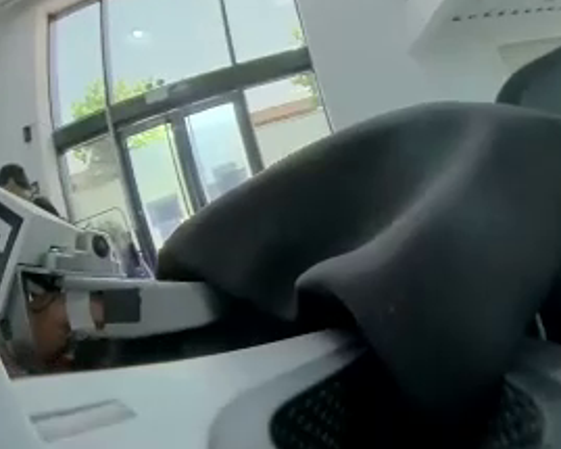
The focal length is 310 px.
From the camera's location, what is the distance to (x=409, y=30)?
320.6 cm

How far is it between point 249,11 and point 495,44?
347.3 cm

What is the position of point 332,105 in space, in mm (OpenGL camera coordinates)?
(560, 1412, -3634)

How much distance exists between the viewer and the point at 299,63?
3.905 meters

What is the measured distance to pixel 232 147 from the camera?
4.244m

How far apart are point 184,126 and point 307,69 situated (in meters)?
1.774

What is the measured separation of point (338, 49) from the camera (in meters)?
3.510

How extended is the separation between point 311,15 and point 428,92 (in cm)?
179.2

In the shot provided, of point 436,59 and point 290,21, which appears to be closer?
point 436,59

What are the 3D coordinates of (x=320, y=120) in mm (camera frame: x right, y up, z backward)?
(457, 1331, -3987)

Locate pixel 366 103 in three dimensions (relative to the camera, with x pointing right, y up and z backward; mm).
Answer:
(954, 1445, -3538)

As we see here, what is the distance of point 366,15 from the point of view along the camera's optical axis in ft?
11.064

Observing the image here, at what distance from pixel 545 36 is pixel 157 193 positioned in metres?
5.993

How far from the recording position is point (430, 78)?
334.2 centimetres

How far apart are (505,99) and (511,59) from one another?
4380 millimetres

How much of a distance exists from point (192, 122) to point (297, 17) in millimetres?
1952

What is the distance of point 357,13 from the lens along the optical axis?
11.125ft

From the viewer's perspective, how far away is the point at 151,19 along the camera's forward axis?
4.154 metres

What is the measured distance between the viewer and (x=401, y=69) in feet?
11.135

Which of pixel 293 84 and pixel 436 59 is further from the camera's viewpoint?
pixel 293 84
